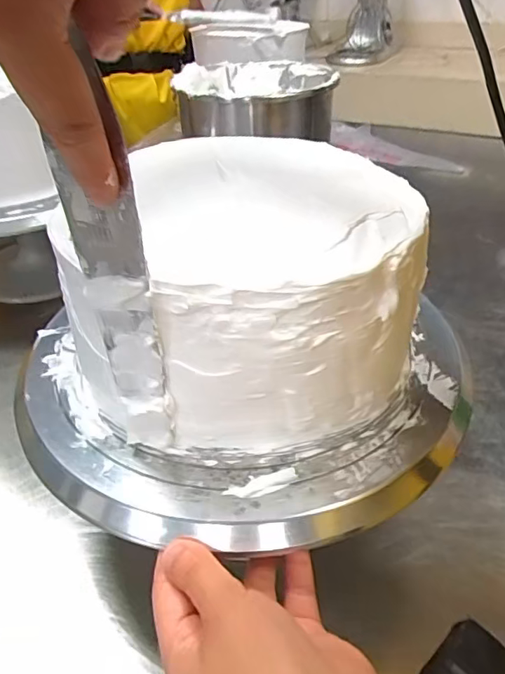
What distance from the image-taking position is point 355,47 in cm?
175.2

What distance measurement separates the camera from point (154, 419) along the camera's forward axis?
25.3cm

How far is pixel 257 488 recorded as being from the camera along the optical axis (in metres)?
0.255

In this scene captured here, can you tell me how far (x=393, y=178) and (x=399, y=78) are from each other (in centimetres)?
163.7

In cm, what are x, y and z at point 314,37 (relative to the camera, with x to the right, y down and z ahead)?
(24.0, -115.5, 195.1)

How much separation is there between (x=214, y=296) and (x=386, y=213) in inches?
3.99

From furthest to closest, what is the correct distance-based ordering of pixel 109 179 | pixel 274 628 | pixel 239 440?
pixel 239 440, pixel 274 628, pixel 109 179

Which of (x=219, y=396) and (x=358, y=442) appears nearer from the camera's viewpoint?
(x=219, y=396)

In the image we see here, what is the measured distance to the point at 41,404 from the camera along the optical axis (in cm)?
30.6

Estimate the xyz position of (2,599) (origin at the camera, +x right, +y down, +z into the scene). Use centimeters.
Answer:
(-16.7, 17.5, 33.7)

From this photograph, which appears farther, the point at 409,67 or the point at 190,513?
the point at 409,67

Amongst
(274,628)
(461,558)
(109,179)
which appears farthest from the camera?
(461,558)

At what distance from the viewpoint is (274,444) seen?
27.5 cm

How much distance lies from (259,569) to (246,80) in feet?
2.388

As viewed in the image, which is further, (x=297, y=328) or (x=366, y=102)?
(x=366, y=102)

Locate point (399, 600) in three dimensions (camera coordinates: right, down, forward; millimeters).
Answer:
(100, 179, 344)

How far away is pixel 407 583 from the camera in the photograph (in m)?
0.352

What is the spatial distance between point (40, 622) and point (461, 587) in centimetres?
28.3

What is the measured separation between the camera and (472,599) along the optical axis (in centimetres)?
34.3

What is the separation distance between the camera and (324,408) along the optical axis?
259 mm

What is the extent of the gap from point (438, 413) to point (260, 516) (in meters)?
0.121

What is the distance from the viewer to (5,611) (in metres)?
0.333

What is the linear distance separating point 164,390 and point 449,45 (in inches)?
80.66
